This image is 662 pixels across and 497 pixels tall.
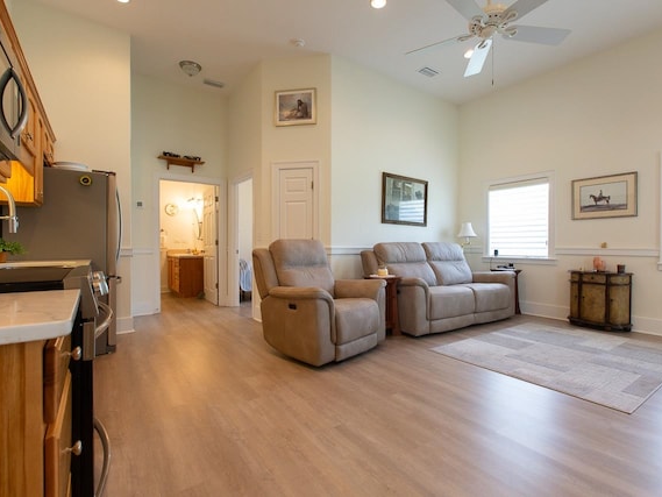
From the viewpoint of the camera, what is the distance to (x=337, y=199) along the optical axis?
170 inches

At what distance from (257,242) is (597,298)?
4.31 meters

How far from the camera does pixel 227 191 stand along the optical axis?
5.46 meters

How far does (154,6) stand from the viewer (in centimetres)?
337

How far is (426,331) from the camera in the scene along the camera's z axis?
144 inches

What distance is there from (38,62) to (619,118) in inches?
258

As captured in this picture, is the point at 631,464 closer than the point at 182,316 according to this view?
Yes

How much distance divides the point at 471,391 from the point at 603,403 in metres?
0.80

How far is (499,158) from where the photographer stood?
5.32 meters

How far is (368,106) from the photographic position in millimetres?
4655

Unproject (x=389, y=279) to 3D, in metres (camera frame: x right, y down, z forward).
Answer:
(0.66, 0.36, 3.78)

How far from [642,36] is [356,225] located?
13.1 ft

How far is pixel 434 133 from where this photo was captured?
5.53 metres

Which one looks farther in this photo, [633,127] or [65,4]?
[633,127]

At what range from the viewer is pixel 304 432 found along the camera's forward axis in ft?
6.04

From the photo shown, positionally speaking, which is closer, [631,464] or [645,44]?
[631,464]

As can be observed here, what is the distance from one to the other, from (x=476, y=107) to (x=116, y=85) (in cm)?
528

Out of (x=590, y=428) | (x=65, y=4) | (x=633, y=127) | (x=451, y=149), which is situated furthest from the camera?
(x=451, y=149)

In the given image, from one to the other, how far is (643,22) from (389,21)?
2806 millimetres

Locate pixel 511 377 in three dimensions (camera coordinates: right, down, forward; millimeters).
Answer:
(1404, 1005, 2576)

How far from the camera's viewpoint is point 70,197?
116 inches

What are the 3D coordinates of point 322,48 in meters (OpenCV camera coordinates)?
(-0.10, -2.49, 4.12)

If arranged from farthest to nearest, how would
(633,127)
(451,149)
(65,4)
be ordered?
(451,149) > (633,127) > (65,4)
